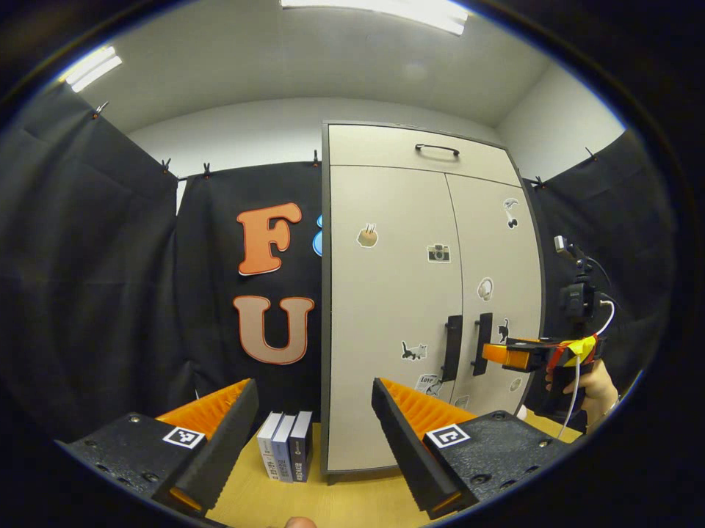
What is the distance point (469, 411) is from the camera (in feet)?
1.281

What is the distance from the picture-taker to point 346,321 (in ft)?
1.293

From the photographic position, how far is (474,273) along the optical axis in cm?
43.8

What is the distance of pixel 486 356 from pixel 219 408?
17.06 inches

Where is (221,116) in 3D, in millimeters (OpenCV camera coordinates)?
(-1033, -1436, 1373)

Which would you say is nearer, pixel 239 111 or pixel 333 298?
pixel 333 298

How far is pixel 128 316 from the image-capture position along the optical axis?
1.504 ft

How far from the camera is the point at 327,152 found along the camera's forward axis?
0.462 metres

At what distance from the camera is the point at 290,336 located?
0.816m

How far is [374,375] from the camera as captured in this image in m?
0.386

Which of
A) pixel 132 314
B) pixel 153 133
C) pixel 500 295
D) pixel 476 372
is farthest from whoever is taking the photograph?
pixel 153 133

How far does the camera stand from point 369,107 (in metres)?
1.714

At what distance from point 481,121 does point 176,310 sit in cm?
337.5

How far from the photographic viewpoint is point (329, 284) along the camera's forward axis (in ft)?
1.315

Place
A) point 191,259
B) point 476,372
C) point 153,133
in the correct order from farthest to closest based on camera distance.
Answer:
1. point 153,133
2. point 191,259
3. point 476,372

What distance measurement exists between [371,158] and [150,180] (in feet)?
2.792

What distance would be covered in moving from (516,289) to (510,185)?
1.023 feet

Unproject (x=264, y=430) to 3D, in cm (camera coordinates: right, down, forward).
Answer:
(-19.6, 47.0, 41.1)

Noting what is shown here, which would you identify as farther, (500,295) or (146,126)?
(146,126)

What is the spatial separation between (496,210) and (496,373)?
16.69 inches

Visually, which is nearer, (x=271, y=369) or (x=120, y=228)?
(x=120, y=228)

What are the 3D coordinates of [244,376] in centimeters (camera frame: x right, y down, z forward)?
(-43.0, 53.8, 79.6)

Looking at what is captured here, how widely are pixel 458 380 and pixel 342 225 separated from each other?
0.433 m
